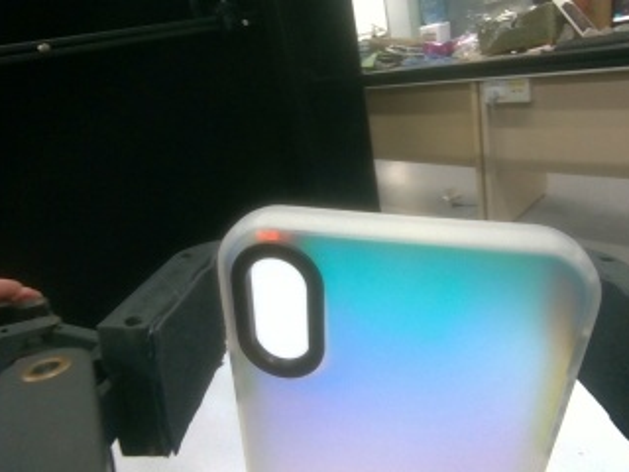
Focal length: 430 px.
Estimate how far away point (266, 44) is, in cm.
144.9
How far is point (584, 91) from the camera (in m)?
1.394
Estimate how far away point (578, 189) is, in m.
2.168
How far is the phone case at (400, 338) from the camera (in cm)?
8.1
